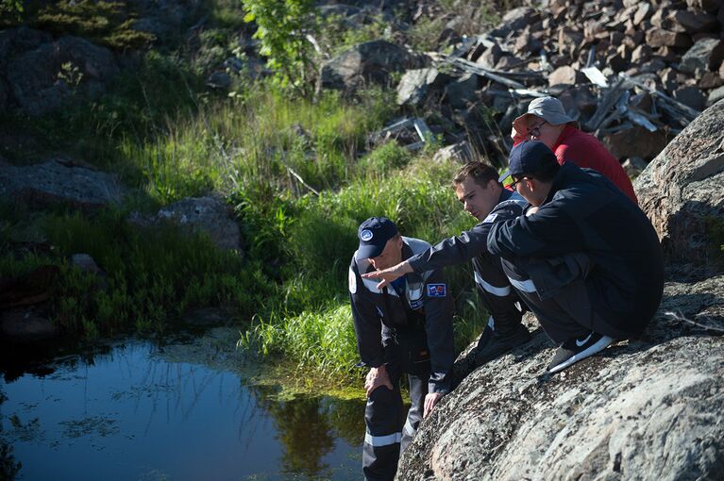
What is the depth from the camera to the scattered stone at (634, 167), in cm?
885.2
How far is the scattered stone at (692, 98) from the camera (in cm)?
965.6
